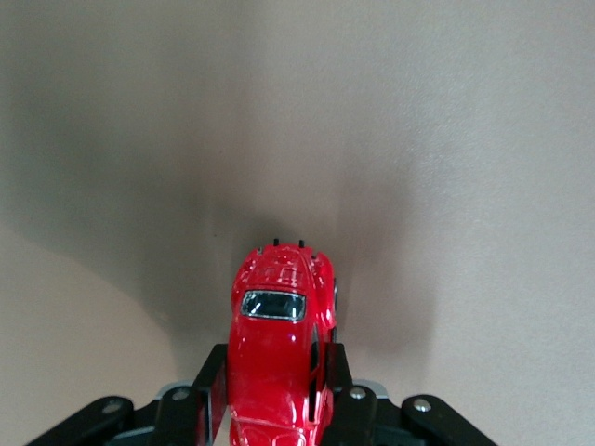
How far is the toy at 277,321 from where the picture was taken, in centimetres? 13.1 centimetres
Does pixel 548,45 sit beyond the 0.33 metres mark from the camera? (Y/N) N
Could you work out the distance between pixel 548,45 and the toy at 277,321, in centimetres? 14.7 centimetres
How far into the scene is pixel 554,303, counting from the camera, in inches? 6.0 inches
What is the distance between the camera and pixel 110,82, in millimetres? 169 millimetres
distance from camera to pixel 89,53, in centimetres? 16.8 centimetres
